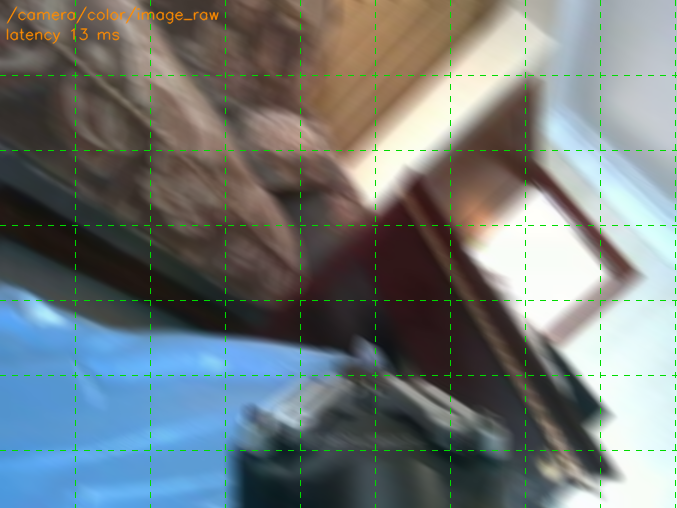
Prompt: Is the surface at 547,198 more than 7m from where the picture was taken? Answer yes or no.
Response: no

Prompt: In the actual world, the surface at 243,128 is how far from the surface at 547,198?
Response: 2.80m

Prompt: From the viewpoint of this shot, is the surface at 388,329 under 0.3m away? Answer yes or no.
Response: no

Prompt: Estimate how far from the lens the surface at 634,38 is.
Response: 2.24m

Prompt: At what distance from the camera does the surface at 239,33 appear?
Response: 1.29m

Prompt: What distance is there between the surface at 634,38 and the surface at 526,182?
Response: 1.09m

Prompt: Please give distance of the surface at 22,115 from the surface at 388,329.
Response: 0.65m

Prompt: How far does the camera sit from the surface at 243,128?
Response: 1.34m

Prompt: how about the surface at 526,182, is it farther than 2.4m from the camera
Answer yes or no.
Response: yes

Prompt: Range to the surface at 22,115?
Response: 0.54m

